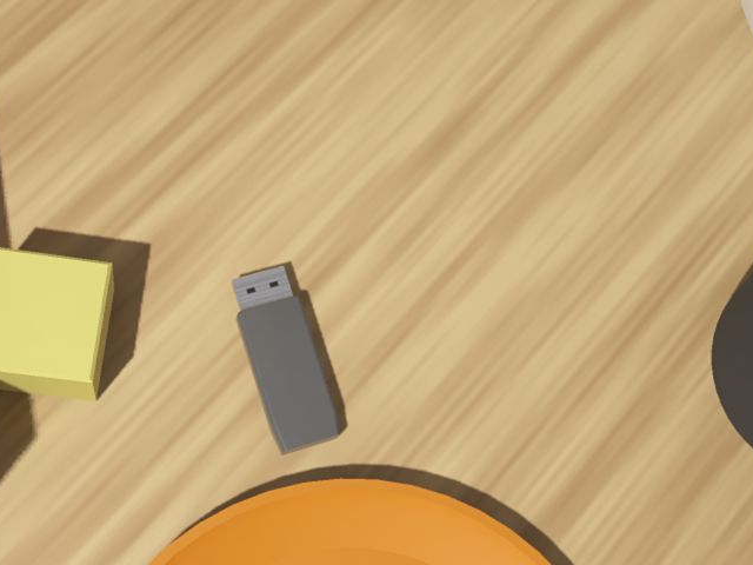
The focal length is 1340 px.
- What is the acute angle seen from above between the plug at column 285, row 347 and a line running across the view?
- 72°.
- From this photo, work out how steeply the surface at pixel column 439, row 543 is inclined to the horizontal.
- 30°.
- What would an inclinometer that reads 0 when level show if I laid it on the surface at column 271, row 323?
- 0°.
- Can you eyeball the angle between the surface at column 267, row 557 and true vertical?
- 62°.
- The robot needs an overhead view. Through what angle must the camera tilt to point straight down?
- 19°.
